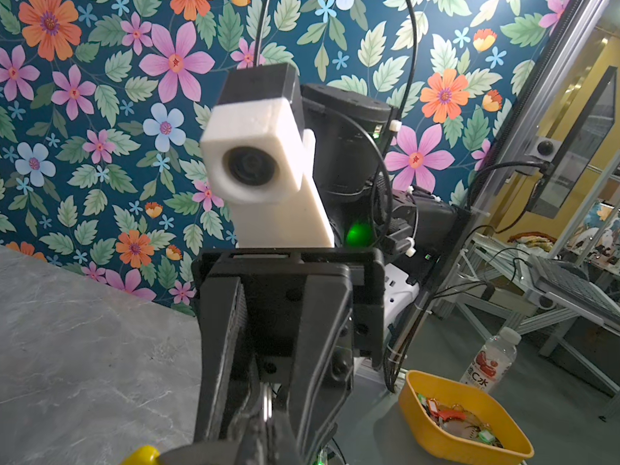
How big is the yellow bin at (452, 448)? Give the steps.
Physical size ≈ 26.1 cm
Edges: (400, 405), (530, 443)
Size in pixels = √((530 - 400)² + (443 - 405)²) = 135 px
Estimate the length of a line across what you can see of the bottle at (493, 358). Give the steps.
Physical size ≈ 15.5 cm
Edges: (475, 386), (514, 330)
Size in pixels = √((514 - 475)² + (386 - 330)²) = 68 px
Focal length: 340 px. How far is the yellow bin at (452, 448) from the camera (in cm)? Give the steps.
Depth = focal length · physical size / size in pixels = 340 · 26.1 / 135 = 65.7 cm
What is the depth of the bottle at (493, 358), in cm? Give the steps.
Depth = focal length · physical size / size in pixels = 340 · 15.5 / 68 = 77.5 cm
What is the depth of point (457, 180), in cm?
69.7
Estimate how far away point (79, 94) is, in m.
0.699
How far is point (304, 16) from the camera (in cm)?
62.5
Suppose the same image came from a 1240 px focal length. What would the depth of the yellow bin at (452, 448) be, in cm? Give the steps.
Depth = focal length · physical size / size in pixels = 1240 · 26.1 / 135 = 239.7 cm
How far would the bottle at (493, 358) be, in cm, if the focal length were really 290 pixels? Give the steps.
Depth = focal length · physical size / size in pixels = 290 · 15.5 / 68 = 66.1 cm
